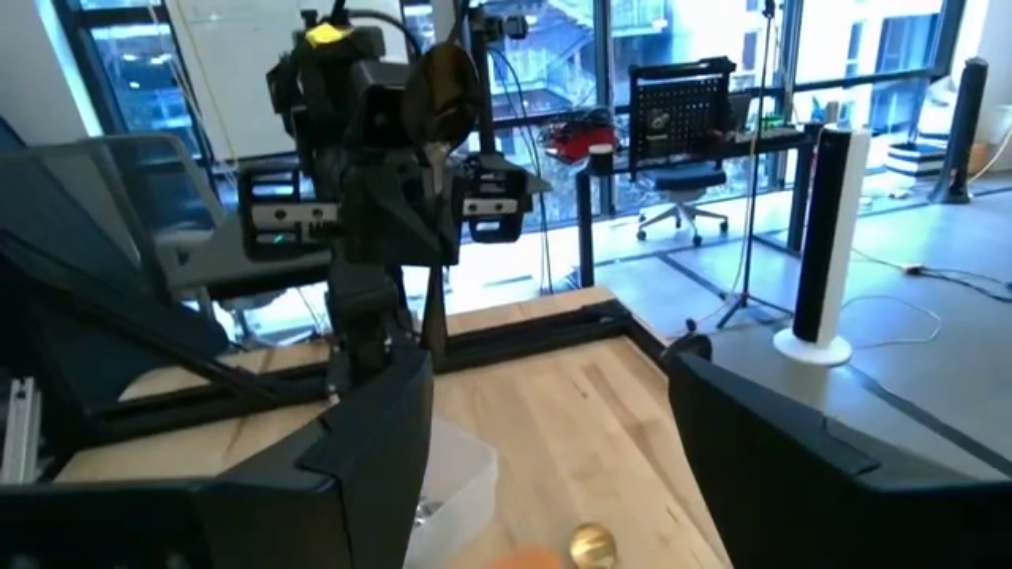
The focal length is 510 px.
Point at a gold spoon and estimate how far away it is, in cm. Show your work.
Location: (592, 544)
Endpoints: (570, 546), (615, 546)
Size in pixels = 615 - 570 = 45 px
True size ≈ 3.8 cm
Depth = focal length × true size / size in pixels = 510 × 3.8 / 45 = 43.1 cm
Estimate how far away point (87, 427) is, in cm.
61.3
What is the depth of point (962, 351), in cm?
211.2
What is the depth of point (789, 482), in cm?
6.9
